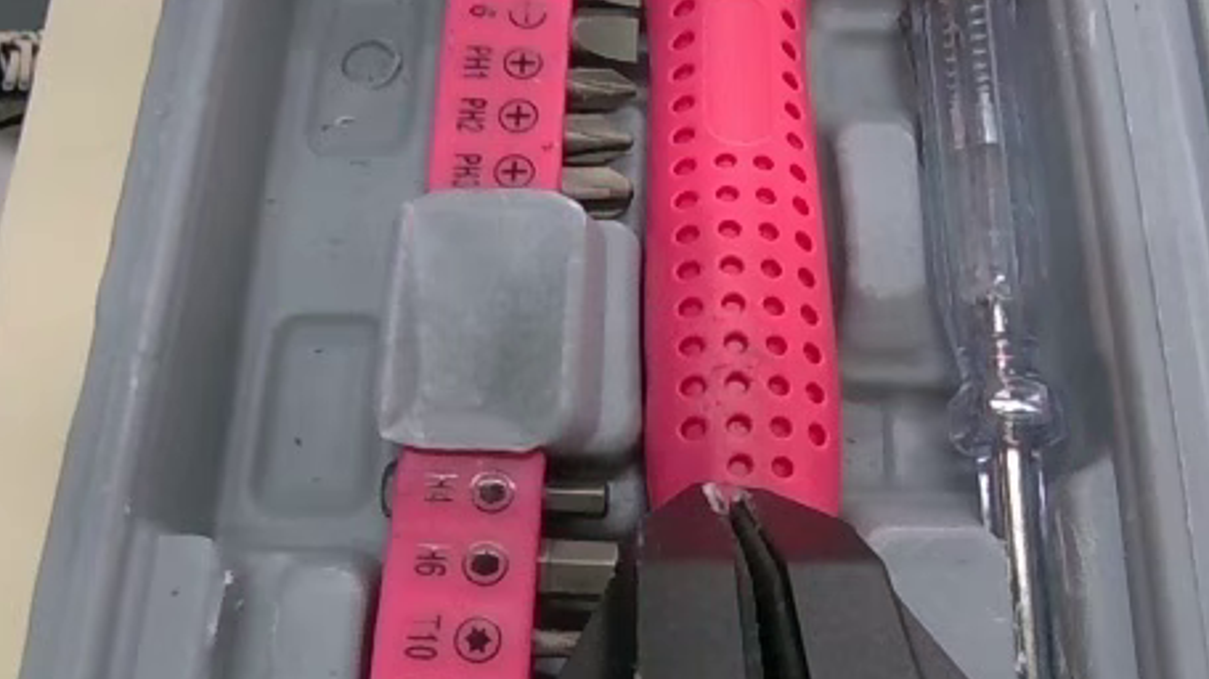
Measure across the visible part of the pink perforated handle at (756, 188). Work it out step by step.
Real span ≈ 2.0 cm
Opposite edges: (648, 190), (820, 187)
Span in the image = √((820 − 648)² + (190 − 187)²) = 172 px
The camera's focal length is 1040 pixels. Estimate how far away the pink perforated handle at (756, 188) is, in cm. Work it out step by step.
Distance from the camera = focal length × real span ÷ span in the image = 1040 × 2.0 ÷ 172 = 12.1 cm
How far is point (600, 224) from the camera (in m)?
0.12
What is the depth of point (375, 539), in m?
0.12
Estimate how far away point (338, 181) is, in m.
0.13
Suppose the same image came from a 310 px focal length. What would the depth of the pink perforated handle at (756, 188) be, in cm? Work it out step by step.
Distance from the camera = focal length × real span ÷ span in the image = 310 × 2.0 ÷ 172 = 3.6 cm
